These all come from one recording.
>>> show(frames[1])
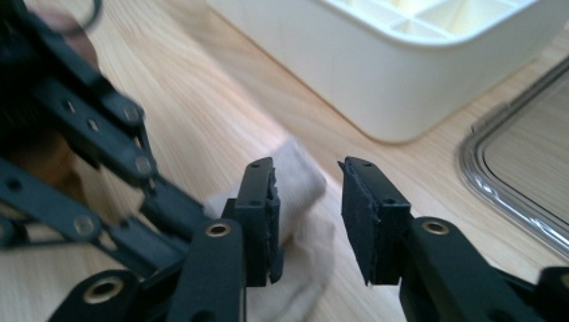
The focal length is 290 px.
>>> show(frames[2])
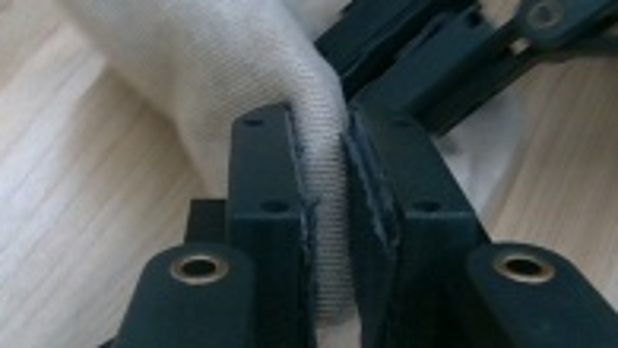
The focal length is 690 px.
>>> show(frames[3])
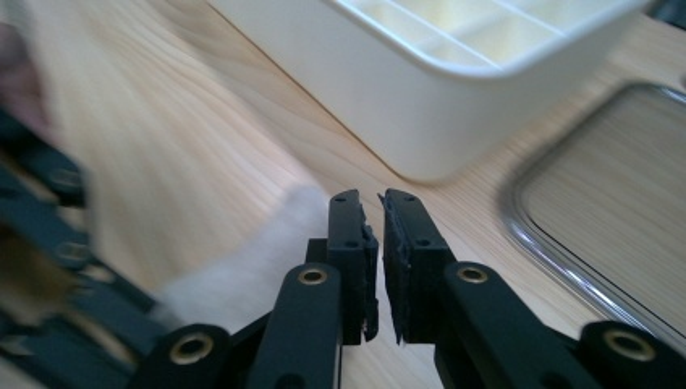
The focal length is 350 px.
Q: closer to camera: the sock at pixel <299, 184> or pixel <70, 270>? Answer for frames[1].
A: The sock at pixel <299, 184>
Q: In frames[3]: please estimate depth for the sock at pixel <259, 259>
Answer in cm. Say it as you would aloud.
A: Sixteen centimetres
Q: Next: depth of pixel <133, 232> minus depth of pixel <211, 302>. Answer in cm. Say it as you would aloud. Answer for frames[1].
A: Six centimetres
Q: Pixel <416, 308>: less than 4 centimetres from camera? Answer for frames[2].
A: No
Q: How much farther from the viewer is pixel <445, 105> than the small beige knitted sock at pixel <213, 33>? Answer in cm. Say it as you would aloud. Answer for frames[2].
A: Four centimetres
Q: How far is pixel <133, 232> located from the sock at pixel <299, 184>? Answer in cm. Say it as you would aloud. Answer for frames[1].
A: Six centimetres
